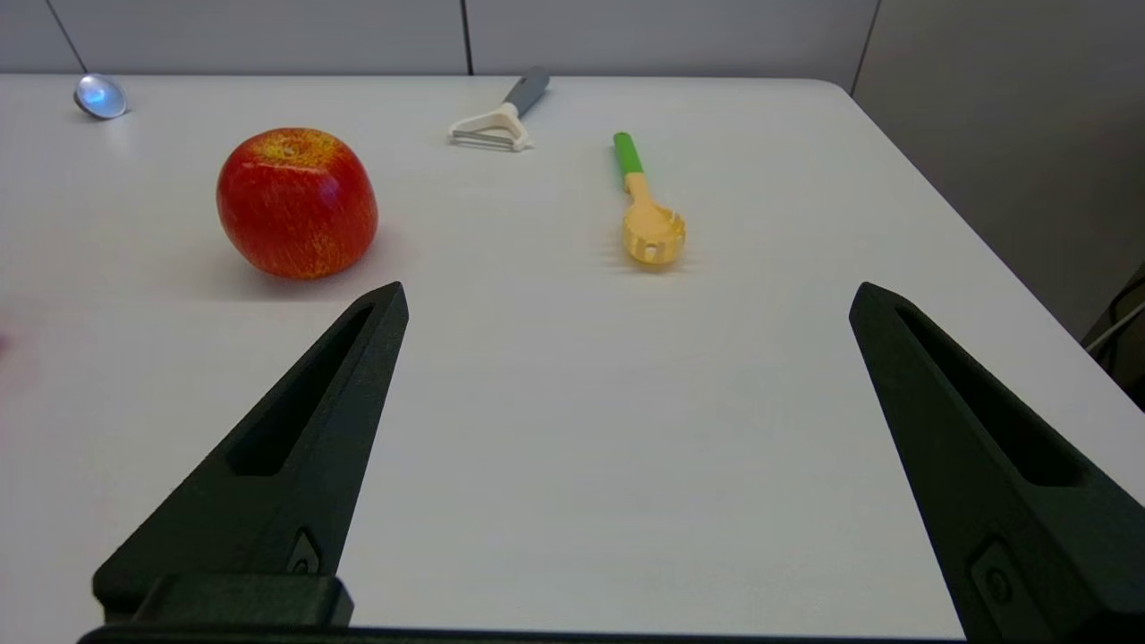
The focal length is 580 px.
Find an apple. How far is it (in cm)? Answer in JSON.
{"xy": [296, 202], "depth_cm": 31.1}
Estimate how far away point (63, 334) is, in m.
0.325
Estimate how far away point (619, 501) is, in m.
0.246
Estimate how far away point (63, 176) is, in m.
0.458
